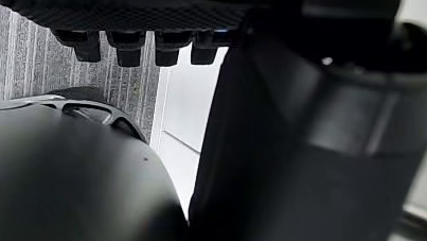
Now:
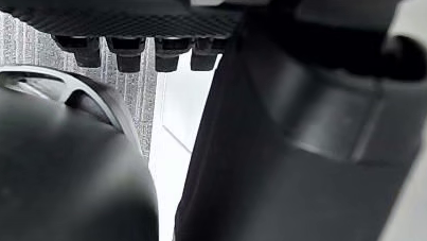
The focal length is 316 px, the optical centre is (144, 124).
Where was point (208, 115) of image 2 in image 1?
on the gripper
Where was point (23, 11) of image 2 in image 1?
on the gripper
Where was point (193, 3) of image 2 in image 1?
on the gripper
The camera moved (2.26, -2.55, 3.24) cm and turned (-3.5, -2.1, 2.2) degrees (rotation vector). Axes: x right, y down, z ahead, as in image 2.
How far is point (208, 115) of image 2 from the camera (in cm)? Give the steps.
In image 1: it moves with the camera, so can't triangulate
Depth by eye ≈ 6.6 cm
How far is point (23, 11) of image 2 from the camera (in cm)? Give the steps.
In image 1: it moves with the camera, so can't triangulate
Depth by eye ≈ 7.2 cm
